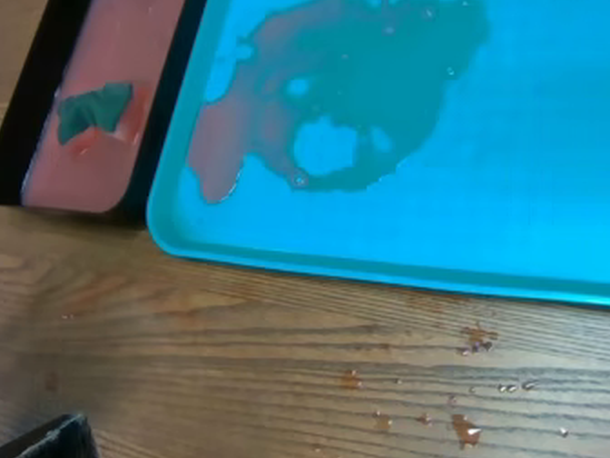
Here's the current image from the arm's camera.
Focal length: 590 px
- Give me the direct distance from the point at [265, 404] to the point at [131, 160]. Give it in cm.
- Around 25.6 centimeters.
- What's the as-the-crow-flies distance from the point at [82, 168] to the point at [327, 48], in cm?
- About 25.7 centimeters.
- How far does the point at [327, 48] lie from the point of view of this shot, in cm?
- The depth is 47.5 centimeters.
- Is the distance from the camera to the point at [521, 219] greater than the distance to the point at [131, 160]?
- nope
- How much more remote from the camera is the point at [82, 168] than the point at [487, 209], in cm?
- I'd say 20.1 centimeters.
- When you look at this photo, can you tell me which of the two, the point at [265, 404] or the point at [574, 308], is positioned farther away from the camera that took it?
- That would be the point at [265, 404].
